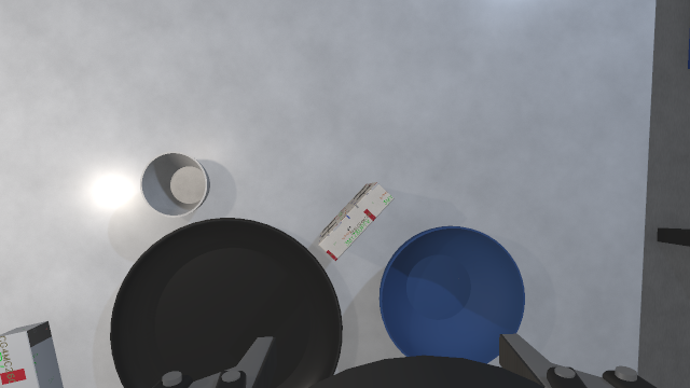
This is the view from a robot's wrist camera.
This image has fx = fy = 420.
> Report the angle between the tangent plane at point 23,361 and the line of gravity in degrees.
90
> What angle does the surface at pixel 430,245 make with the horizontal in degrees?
39
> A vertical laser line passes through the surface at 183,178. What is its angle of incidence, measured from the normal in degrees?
0
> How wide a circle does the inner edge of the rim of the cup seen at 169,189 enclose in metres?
0.065
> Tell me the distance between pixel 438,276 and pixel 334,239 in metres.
0.180
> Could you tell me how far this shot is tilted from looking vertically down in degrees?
2
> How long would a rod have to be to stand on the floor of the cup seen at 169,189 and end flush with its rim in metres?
0.049
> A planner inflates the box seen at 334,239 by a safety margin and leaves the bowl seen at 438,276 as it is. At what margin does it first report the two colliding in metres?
0.049
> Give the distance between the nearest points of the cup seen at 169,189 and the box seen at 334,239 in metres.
0.128
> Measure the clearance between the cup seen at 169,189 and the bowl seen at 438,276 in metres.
0.206
